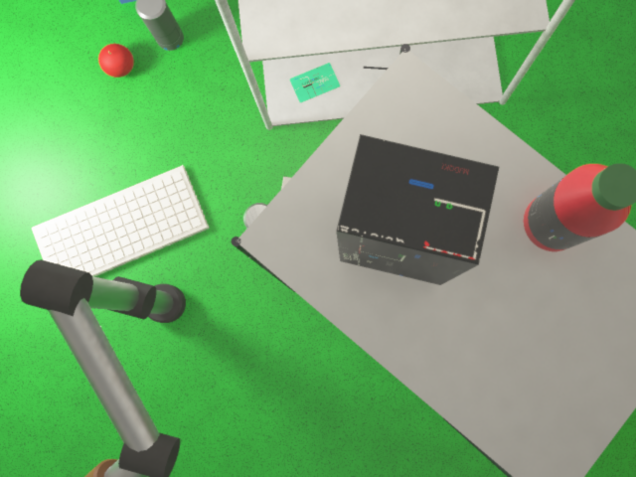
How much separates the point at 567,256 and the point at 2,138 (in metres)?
1.105

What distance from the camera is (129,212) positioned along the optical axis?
121.4 cm

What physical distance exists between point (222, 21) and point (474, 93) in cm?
51.7

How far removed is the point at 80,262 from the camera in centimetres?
120.1

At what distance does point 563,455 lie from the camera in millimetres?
533

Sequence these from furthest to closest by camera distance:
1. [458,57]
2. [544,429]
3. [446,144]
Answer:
[458,57] > [446,144] > [544,429]

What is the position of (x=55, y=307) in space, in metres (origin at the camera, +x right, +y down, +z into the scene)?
(-0.295, 0.078, 0.738)

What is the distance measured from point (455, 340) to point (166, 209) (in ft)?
2.570

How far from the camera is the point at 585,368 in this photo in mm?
542

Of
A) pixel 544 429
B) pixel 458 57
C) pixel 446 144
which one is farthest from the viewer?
pixel 458 57

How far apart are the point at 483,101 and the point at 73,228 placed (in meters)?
0.811

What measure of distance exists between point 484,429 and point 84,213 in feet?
2.992

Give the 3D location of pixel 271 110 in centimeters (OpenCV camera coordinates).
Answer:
(-8.8, -24.6, 123.9)

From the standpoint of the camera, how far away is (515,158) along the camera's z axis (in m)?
0.573

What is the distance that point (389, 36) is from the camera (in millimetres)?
939

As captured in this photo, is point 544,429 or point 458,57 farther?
point 458,57

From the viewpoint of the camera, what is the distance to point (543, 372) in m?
0.544

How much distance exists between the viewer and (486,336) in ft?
1.806

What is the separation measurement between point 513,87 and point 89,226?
818 mm

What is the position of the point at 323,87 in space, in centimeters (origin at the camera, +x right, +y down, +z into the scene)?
(1.1, -29.2, 124.0)

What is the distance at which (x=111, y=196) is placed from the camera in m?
1.220
